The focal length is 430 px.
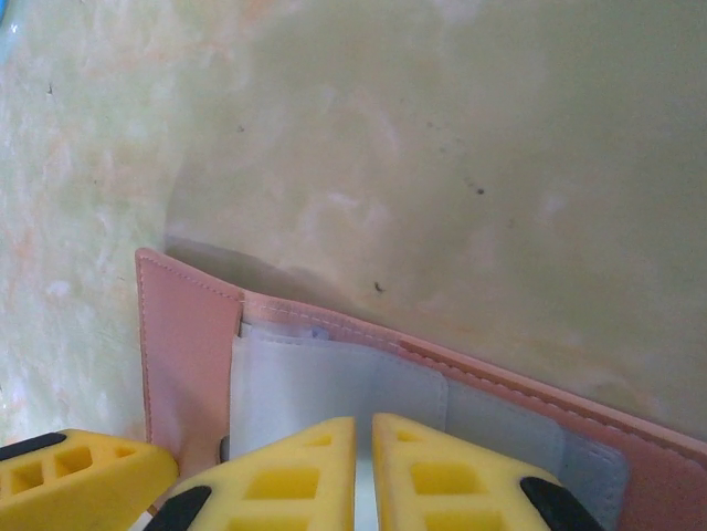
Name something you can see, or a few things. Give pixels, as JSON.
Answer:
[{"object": "thin clear pocket leaf", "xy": [331, 388]}]

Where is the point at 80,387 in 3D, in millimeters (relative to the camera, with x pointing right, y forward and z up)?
(-133, 205, -58)

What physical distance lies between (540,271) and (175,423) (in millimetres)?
128

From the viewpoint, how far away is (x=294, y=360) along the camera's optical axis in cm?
10.5

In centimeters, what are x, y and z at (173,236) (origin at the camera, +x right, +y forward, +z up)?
(-6.0, 14.1, 1.0)

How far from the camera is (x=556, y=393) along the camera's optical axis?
0.075 m

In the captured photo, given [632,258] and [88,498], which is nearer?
[632,258]

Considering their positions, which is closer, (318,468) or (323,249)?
(318,468)

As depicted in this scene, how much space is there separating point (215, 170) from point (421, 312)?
74 millimetres

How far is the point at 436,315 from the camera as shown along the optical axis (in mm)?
88

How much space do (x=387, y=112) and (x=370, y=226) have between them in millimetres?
24

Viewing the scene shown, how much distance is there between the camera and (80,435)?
0.148 m

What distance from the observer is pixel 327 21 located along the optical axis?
0.312ft

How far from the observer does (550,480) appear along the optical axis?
0.064 meters

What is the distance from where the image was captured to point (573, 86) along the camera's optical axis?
68 millimetres

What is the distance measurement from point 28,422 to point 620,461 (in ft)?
1.034

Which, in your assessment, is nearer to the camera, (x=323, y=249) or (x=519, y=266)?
(x=519, y=266)

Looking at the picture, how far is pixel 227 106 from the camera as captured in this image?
0.388 feet
